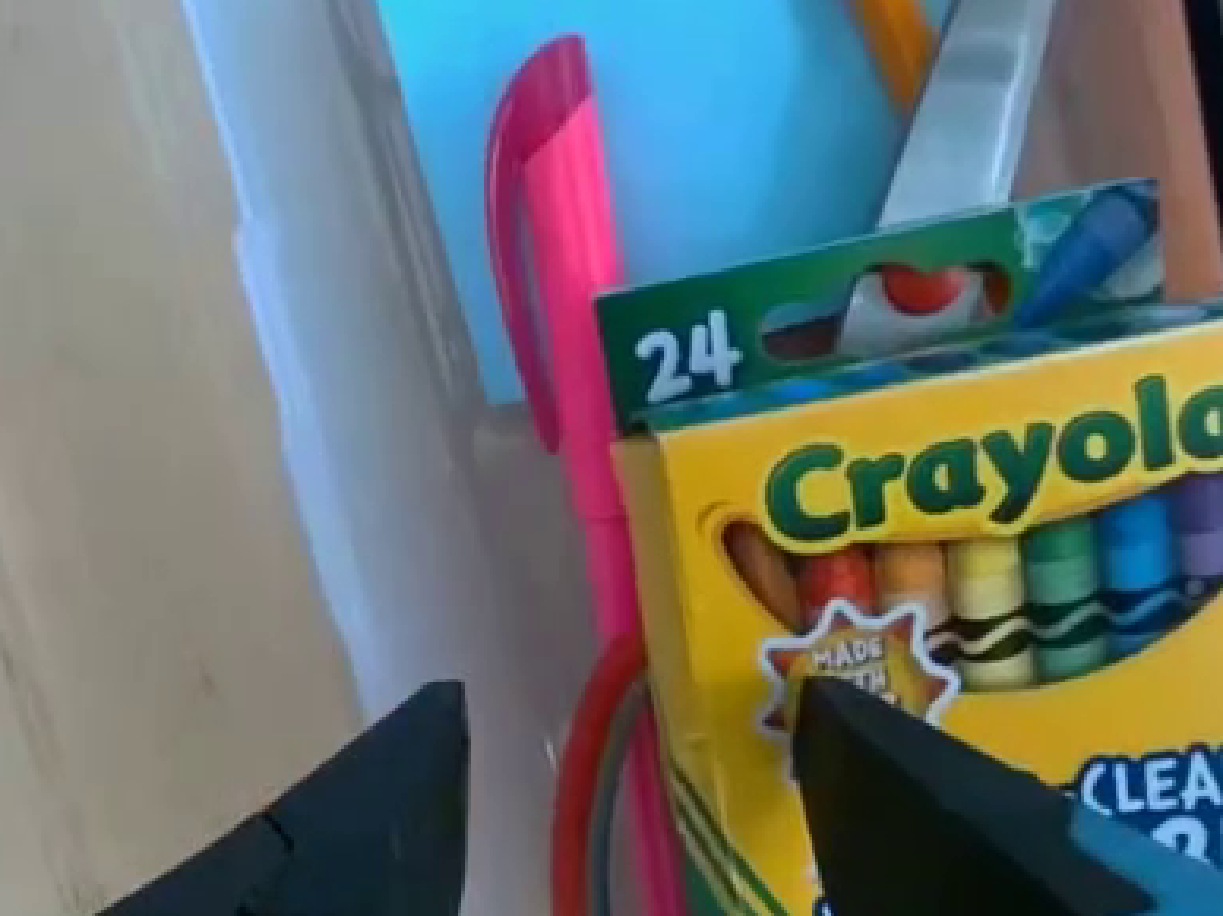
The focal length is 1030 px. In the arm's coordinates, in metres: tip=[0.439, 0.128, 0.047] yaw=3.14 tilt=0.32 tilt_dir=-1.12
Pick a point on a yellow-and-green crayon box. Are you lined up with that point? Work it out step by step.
Yellow-and-green crayon box: at (1009, 608)
Where the gripper would land: (653, 709)
Gap right in the picture ≈ 0.036 m
Gap up in the picture ≈ 0.012 m
Picture right, in the arm's axes = (cos(yaw), sin(yaw)) = (cos(3.14), sin(3.14)) = (-1.000, 0.002)
Picture up, in the arm's axes = (-sin(yaw), cos(yaw)) = (-0.002, -1.000)
Move = gap right * picture right + gap up * picture up = 0.036 * (-1.000, 0.002) + 0.012 * (-0.002, -1.000) = (-0.036, -0.012) m
Target = tip + move = (0.439, 0.128) + (-0.036, -0.012) = (0.403, 0.116) m
Length of the move = sqrt((-0.036)^2 + (-0.012)^2) = 0.038 m
Lined up (within 0.02 m)? 0.038 >= 0.02, so no
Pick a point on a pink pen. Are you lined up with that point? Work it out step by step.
Pink pen: at (579, 317)
Where the gripper would land: (653, 709)
Gap right in the picture ≈ -0.011 m
Gap up in the picture ≈ 0.046 m
Picture right, in the arm's axes = (cos(yaw), sin(yaw)) = (cos(3.14), sin(3.14)) = (-1.000, 0.002)
Picture up, in the arm's axes = (-sin(yaw), cos(yaw)) = (-0.002, -1.000)
Move = gap right * picture right + gap up * picture up = -0.011 * (-1.000, 0.002) + 0.046 * (-0.002, -1.000) = (0.011, -0.046) m
Target = tip + move = (0.439, 0.128) + (0.011, -0.046) = (0.450, 0.082) m
Length of the move = sqrt(0.011^2 + (-0.046)^2) = 0.047 m
Lined up (within 0.02 m)? 0.047 >= 0.02, so no
